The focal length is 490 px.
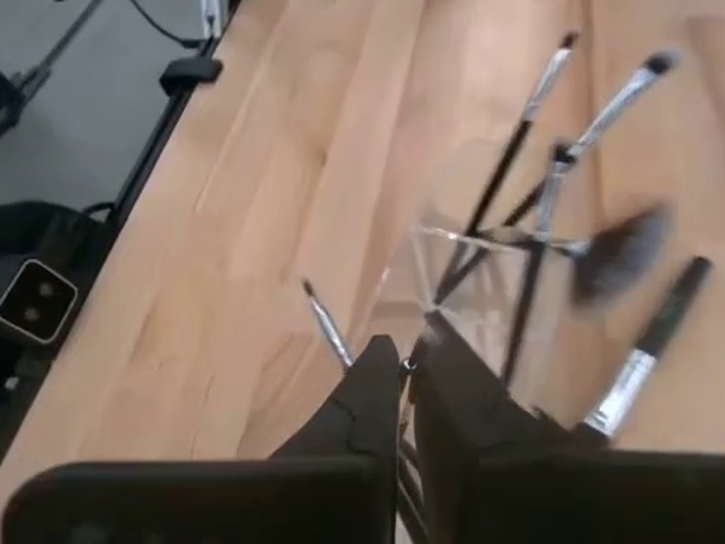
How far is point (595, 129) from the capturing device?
318 millimetres

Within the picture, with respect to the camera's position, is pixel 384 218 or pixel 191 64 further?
pixel 191 64

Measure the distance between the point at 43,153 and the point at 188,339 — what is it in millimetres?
1968

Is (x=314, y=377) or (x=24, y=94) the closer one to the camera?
(x=314, y=377)

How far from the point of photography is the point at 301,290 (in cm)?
30.5

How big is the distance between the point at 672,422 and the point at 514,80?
253 mm

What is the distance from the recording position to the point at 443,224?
30.9 centimetres

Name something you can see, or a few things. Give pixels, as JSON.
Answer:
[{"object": "thin black brush", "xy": [404, 440]}, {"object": "holder", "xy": [479, 280]}]

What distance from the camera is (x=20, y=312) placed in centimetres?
29.1

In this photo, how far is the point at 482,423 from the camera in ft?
0.222

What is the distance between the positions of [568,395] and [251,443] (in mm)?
165

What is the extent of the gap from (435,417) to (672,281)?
0.239 m

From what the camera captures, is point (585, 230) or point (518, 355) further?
point (585, 230)

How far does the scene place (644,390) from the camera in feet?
0.772

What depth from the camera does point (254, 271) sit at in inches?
12.58

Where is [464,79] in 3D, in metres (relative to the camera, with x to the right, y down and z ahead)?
(0.077, -0.147, 0.374)

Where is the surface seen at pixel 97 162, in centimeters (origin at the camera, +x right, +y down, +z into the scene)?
(-96.0, -39.6, 175.1)

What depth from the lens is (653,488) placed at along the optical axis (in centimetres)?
3.5
